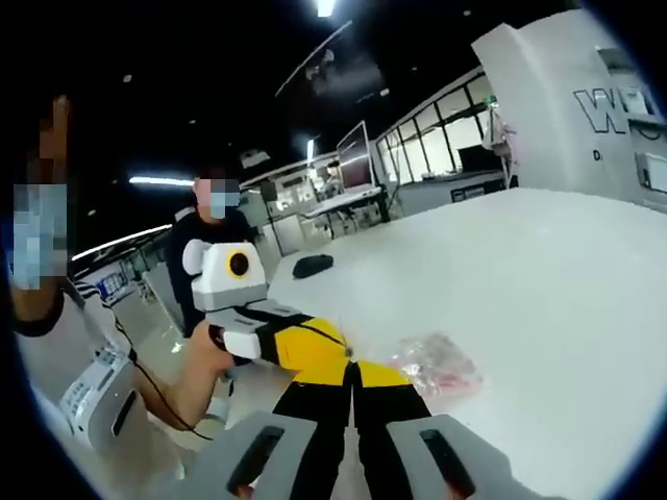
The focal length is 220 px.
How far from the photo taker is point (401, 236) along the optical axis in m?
0.607

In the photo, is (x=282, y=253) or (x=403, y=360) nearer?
(x=403, y=360)

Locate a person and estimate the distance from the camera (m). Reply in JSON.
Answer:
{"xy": [213, 227], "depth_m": 0.725}

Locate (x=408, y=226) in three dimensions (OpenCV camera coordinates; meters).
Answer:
(0.208, -0.110, 0.710)

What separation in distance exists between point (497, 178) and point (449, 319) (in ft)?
8.985

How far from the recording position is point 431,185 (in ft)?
7.621

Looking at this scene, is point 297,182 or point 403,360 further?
point 297,182

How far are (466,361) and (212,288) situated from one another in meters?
0.244

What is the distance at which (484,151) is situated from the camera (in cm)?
254.2

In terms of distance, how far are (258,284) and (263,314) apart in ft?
0.126

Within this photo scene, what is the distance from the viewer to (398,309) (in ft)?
0.918

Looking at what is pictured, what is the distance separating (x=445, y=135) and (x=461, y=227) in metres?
4.248

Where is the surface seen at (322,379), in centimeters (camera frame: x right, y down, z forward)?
(-1.0, 5.4, 8.7)

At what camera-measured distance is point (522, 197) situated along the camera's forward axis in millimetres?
682

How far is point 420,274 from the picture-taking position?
14.09 inches

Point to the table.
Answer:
(542,271)

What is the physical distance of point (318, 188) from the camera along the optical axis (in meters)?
4.986

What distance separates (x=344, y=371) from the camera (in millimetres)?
96

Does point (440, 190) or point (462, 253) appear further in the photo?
point (440, 190)
